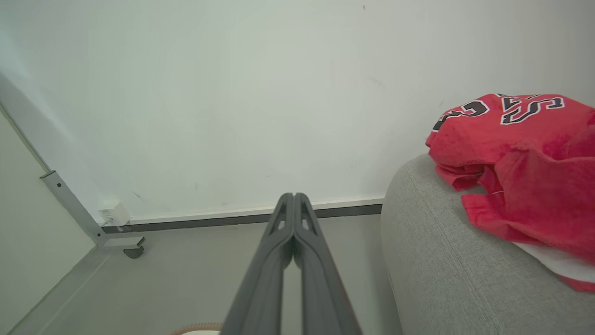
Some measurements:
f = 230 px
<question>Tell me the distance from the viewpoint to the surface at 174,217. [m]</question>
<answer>0.91 m</answer>
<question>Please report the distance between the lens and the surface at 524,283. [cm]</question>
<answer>19 cm</answer>
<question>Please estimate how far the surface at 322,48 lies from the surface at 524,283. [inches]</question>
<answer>22 in</answer>
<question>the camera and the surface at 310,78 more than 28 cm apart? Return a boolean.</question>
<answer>true</answer>
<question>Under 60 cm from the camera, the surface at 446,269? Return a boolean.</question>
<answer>true</answer>
